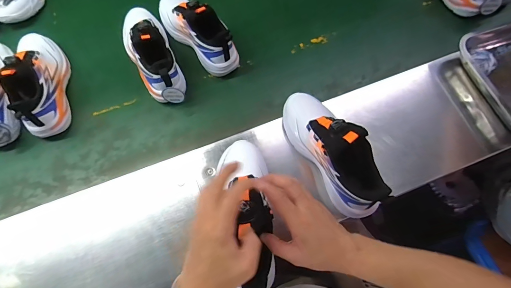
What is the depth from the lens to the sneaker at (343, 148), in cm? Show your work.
Opposite edges: (295, 93), (376, 209)
Physical size parallel to the image plane ≈ 24.2 cm
Apparent size = √((376 − 295)² + (209 − 93)²) = 141 px
Focal length ≈ 300 px
Depth = focal length × physical size / apparent size = 300 × 24.2 / 141 = 51.5 cm
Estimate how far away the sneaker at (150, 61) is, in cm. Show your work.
Opposite edges: (130, 9), (178, 103)
Physical size parallel to the image plane ≈ 22.8 cm
Apparent size = √((178 − 130)² + (103 − 9)²) = 106 px
Depth = focal length × physical size / apparent size = 300 × 22.8 / 106 = 64.5 cm
